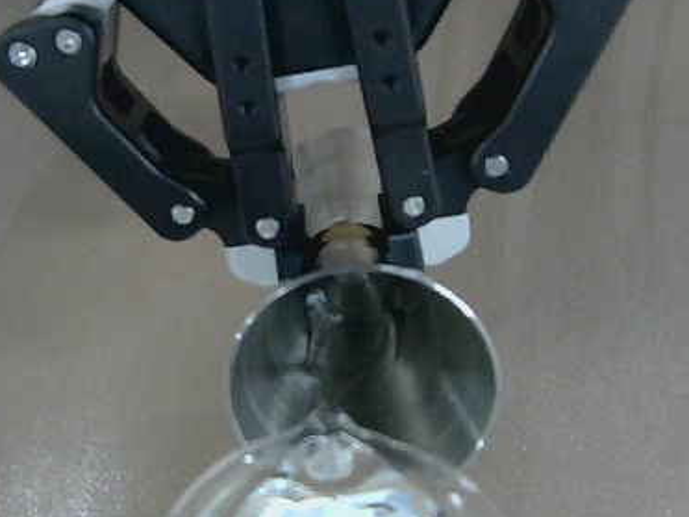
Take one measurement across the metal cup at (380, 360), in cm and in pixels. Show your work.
Actual span ≈ 4.5 cm
Edges: (237, 343), (497, 375)
Span in pixels = sqrt((497 - 237)^2 + (375 - 343)^2) = 262 px
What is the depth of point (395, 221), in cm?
17.3
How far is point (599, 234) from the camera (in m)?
0.325
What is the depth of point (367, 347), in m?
0.166
